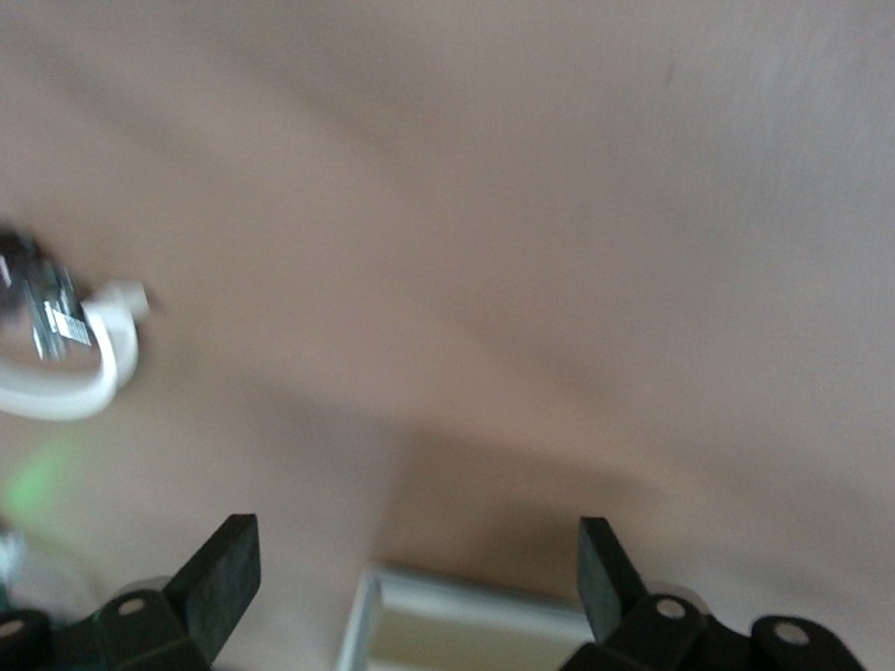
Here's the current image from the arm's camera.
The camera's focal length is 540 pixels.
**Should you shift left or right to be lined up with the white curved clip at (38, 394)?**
Left.

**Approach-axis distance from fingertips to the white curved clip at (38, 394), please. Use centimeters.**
About 21.7 cm.

